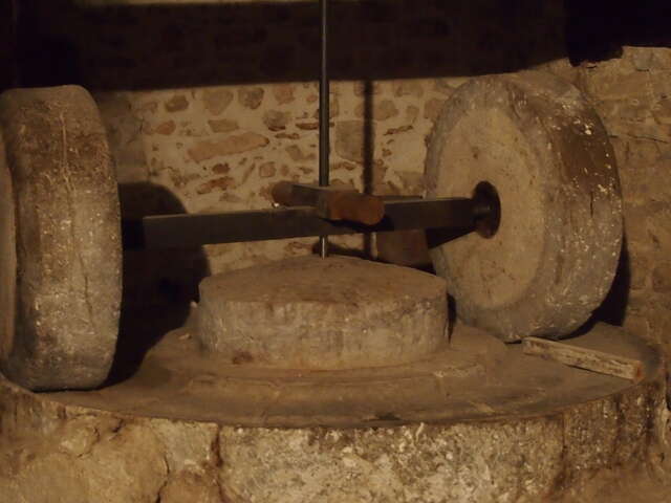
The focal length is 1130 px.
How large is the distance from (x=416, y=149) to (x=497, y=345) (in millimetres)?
1641

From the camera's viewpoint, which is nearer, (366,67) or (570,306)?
(570,306)

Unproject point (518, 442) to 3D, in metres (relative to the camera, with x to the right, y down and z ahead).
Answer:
(0.58, 0.61, 3.61)

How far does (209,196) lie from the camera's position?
5.48 meters

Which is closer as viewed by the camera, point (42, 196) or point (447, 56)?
point (42, 196)

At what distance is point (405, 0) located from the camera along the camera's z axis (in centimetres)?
563

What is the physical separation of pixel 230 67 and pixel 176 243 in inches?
60.5

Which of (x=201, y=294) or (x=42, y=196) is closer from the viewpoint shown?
(x=42, y=196)

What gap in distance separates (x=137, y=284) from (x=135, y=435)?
188 cm

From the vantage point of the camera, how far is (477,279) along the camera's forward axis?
15.3ft

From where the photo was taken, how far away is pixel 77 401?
12.4ft

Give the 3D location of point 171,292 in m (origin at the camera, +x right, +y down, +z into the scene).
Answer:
(-0.80, 0.20, 5.50)

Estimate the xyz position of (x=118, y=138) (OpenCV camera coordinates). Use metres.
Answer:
(-1.01, -0.53, 5.30)

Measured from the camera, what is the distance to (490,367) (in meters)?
4.16

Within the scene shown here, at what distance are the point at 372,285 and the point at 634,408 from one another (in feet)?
3.42

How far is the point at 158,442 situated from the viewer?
11.9ft

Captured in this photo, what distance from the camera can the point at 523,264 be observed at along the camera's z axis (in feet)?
14.3

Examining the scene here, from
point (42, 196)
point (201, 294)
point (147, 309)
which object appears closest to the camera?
point (42, 196)

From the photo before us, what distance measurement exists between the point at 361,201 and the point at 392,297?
0.37m

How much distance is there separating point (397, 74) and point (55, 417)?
8.84 feet

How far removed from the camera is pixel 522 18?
18.8 feet

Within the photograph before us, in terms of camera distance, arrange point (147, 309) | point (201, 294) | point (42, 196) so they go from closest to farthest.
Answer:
point (42, 196) < point (201, 294) < point (147, 309)

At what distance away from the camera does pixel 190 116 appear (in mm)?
5410
